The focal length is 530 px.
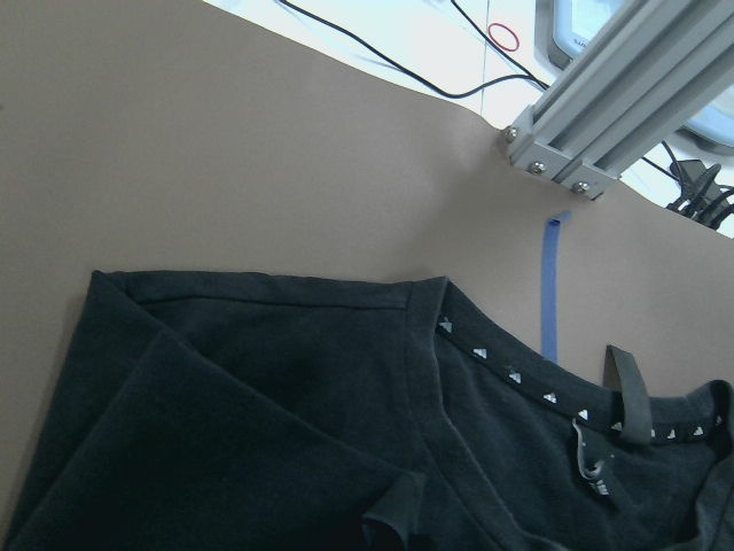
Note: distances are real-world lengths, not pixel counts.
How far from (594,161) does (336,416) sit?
0.705ft

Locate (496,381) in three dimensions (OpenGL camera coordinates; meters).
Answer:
(0.060, -0.048, -0.250)

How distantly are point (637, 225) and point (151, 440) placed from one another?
312 millimetres

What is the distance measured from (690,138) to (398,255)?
0.548m

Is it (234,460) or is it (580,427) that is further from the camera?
(580,427)

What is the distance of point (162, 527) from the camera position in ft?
0.564

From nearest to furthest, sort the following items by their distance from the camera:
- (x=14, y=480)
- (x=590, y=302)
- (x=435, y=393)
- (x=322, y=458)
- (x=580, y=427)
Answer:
(x=14, y=480)
(x=322, y=458)
(x=435, y=393)
(x=580, y=427)
(x=590, y=302)

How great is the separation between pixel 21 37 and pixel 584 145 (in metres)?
0.290

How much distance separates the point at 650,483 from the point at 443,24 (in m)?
0.484

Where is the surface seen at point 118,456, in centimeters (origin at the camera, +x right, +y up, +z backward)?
(-8.2, -5.9, -17.6)

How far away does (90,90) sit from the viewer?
0.798 feet

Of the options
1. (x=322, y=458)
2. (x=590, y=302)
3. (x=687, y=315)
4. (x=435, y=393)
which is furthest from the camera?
(x=687, y=315)

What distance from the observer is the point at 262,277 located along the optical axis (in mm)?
229

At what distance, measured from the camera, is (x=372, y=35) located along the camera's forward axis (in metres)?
0.515

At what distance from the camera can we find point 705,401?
0.291 meters

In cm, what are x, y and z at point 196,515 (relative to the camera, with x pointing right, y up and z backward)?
(-5.7, -7.9, -17.7)

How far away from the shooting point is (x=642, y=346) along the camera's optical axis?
301 mm

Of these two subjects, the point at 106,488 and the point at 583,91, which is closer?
the point at 106,488

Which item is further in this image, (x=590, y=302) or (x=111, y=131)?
(x=590, y=302)

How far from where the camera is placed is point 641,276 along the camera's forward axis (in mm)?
328

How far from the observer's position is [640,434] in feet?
0.848

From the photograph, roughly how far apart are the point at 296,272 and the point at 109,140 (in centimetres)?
10.1

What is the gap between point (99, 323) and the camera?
19.1cm
